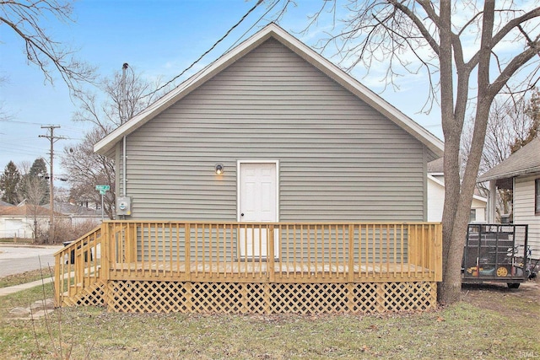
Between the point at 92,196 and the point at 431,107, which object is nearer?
the point at 431,107

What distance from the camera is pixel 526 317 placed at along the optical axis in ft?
20.9

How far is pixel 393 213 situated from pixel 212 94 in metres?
4.41

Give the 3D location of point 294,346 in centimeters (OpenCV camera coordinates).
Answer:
(29, 200, 500)

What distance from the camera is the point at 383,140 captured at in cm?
843

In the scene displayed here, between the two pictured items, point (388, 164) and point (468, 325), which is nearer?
point (468, 325)

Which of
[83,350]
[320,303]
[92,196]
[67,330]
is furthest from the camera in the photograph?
[92,196]

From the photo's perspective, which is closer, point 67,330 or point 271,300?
point 67,330

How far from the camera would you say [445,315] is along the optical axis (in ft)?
20.9

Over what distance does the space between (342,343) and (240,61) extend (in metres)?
5.73

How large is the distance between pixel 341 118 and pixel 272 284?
3636 mm

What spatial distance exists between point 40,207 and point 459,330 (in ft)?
131

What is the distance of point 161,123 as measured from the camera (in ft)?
27.7

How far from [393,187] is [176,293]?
15.3ft

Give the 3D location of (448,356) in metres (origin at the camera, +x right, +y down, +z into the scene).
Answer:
(1.99, 1.97, 4.65)

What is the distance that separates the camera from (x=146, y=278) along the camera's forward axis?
6.83 meters

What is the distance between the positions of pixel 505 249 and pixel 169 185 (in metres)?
6.89

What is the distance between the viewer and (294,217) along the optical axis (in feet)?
27.7

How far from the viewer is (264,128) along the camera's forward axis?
8469 millimetres

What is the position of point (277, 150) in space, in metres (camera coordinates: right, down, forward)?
(0.15, -0.60, 8.45)

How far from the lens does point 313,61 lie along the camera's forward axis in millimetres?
8289

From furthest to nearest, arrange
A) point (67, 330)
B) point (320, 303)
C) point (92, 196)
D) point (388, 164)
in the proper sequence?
point (92, 196) → point (388, 164) → point (320, 303) → point (67, 330)

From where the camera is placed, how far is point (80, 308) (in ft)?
22.5
